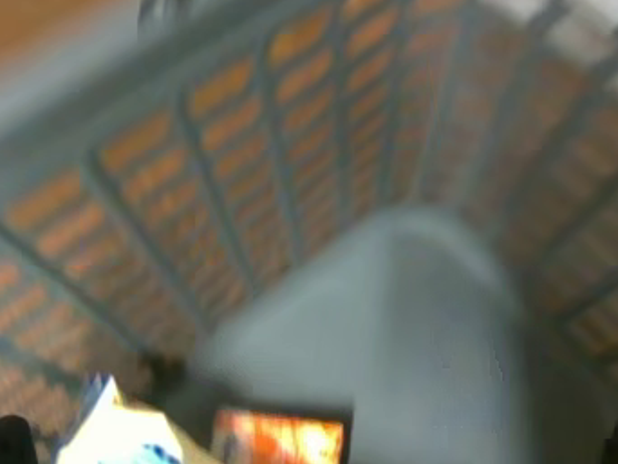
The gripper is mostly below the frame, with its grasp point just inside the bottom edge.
**How far to go forward till I'm level with the grey basket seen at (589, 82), in centimetres?**
18.8 cm

**lateral delta fingertips to the grey basket
I need it in centimetres.**
12.0 cm to the right

**In the end effector frame, what up/down move lines me up with the grey basket, in centimetres?**
2.4 cm up

